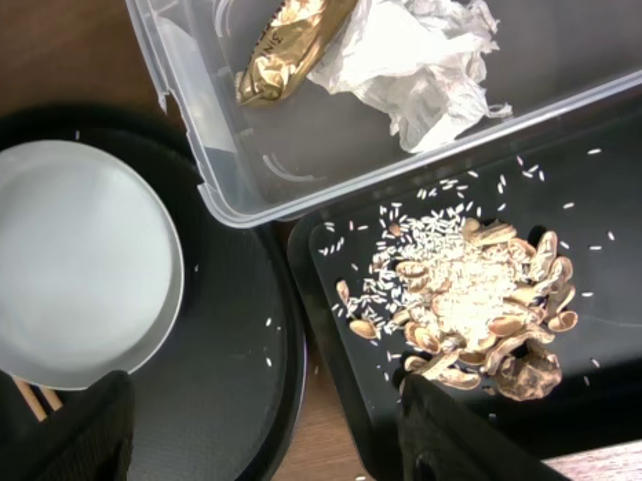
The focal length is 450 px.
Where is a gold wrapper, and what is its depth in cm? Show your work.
Position in the image: (302, 28)
Endpoints: (270, 24), (320, 57)
Apparent size = sqrt((320 - 270)^2 + (57 - 24)^2) = 60 px
Physical size: about 3.9 cm
Depth = focal length * physical size / apparent size = 450 * 3.9 / 60 = 29.2 cm
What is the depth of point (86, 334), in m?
0.362
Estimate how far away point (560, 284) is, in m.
0.287
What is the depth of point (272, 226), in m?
0.324
